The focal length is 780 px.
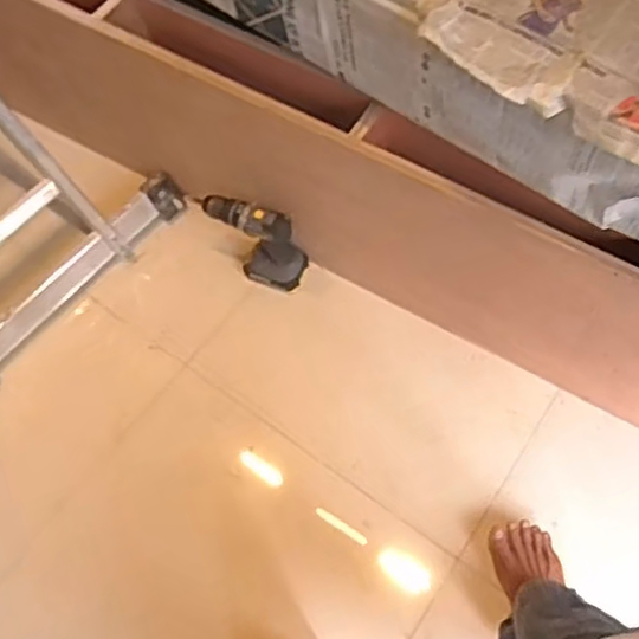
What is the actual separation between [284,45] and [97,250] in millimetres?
674

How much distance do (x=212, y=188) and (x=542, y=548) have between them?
0.870 metres

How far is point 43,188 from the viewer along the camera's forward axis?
143.3 centimetres

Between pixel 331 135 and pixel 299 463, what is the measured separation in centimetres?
58.4

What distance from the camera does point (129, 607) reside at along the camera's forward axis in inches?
53.40

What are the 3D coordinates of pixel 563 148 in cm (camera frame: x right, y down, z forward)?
(26.8, -18.8, 81.5)

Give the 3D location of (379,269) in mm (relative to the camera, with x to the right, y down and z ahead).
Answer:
(111, -93, 1417)

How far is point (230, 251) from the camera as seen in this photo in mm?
1585

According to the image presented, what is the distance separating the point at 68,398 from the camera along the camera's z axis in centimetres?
149.5

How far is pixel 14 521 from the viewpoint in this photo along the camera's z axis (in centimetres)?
143.3

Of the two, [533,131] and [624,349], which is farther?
[624,349]

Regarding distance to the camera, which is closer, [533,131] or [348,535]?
[533,131]

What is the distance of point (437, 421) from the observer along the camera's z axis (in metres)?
1.388

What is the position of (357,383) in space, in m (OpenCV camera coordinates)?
(0.073, 0.110, 1.412)

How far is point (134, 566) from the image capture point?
1.382m

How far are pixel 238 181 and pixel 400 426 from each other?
528mm

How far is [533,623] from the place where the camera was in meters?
0.751

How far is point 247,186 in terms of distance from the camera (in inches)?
57.03

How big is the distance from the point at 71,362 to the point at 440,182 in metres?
0.803

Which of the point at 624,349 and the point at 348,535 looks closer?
the point at 624,349

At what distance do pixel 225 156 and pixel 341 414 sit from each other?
1.639ft

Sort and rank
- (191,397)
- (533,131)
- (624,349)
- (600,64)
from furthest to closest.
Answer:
(191,397), (624,349), (533,131), (600,64)

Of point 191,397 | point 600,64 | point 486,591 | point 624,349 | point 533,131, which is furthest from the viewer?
point 191,397
